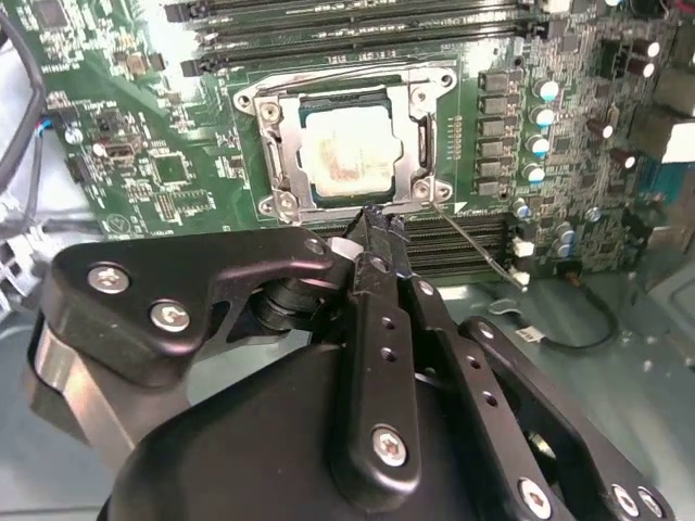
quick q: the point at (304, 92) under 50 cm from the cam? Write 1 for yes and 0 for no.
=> 1
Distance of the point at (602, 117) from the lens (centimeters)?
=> Approx. 20.4 cm
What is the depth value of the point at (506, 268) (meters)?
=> Approx. 0.244 m
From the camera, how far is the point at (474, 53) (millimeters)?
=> Approx. 189 mm
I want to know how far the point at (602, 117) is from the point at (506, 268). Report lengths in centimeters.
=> Approx. 8.9 cm
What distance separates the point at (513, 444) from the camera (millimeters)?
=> Approx. 73 mm
